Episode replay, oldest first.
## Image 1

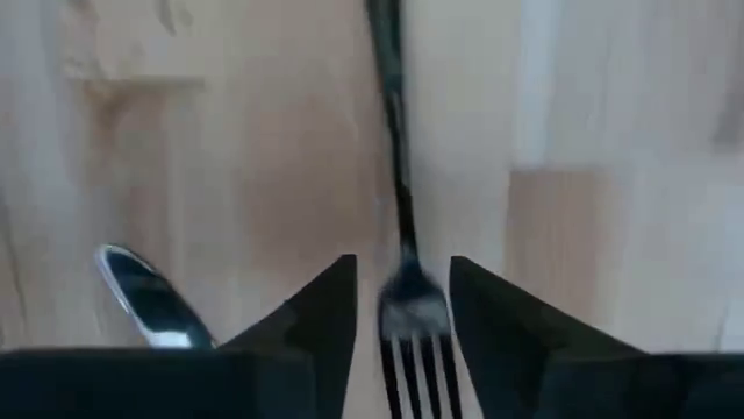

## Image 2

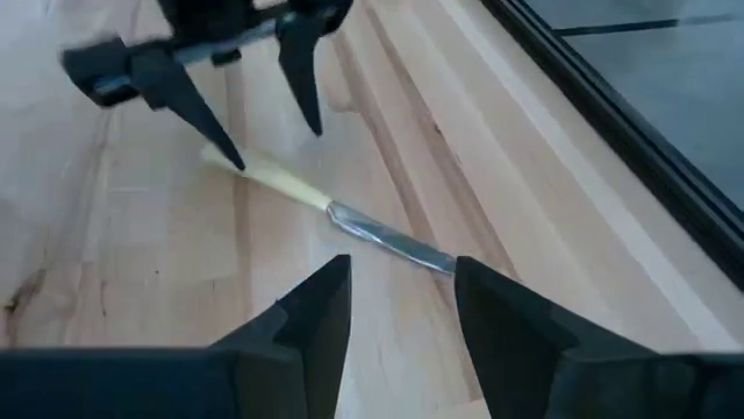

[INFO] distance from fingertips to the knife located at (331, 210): 16 centimetres
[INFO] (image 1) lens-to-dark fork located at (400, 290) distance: 13 centimetres
